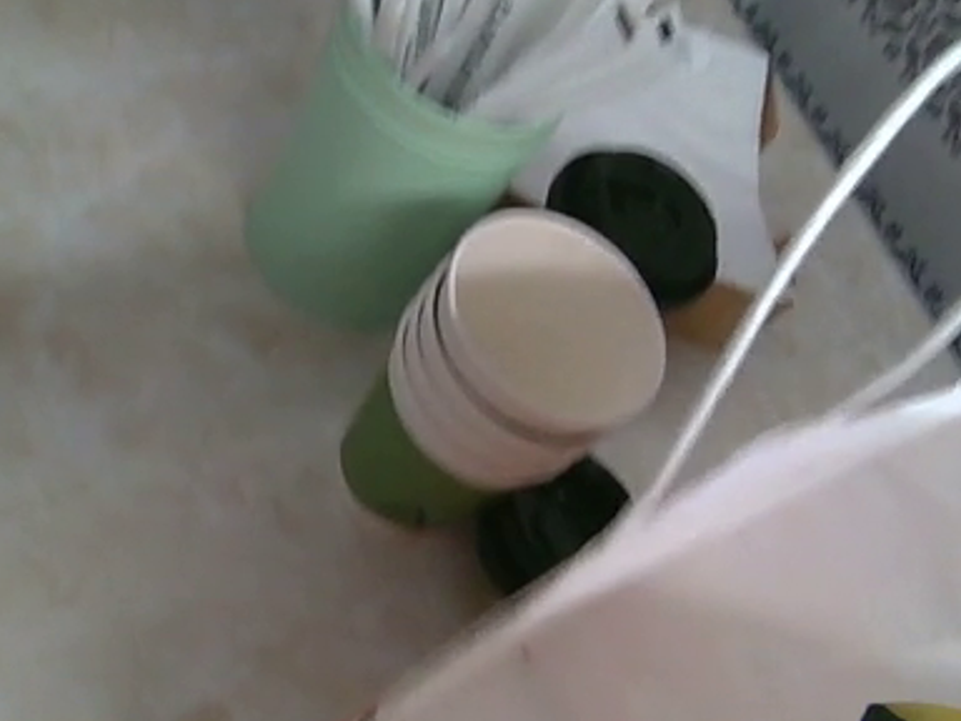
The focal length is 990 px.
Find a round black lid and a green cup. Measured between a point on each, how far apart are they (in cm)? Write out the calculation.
Round black lid: at (634, 201), depth ~ 45.3 cm
Green cup: at (384, 176), depth ~ 41.4 cm
Gap across the image ~ 11.6 cm
Depth gap = 45.3 - 41.4 = 3.9 cm
Distance = sqrt(gap across the image**2 + depth gap**2) = sqrt(11.6**2 + 3.9**2) = 12.2 cm
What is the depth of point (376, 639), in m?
0.44
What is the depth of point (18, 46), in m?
0.52
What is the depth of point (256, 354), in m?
0.49
